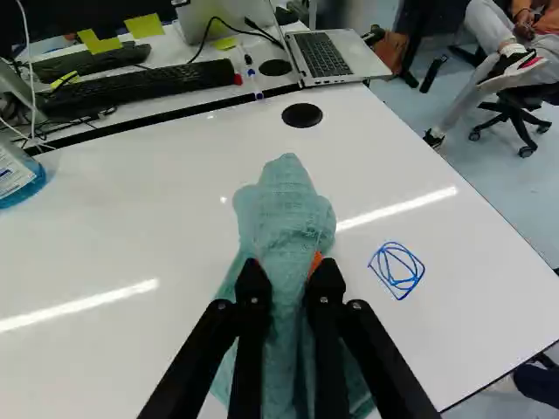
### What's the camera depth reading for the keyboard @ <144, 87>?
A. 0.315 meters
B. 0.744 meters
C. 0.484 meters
C

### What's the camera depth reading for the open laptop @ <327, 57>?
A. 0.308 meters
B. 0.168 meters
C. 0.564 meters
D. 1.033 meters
C

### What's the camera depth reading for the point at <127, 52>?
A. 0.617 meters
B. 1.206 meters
A

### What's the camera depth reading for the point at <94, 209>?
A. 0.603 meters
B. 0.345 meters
B

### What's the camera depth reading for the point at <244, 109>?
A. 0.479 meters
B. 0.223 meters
A

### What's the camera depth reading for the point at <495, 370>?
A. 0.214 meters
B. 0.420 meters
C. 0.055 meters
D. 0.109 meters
A

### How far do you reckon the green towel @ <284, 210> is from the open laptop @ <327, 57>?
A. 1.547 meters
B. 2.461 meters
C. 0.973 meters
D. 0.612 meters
D

